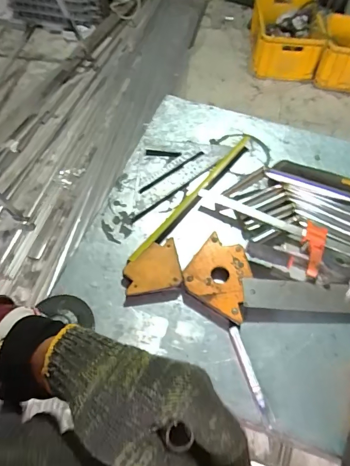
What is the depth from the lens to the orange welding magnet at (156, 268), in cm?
56.2
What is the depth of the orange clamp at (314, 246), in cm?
57.1
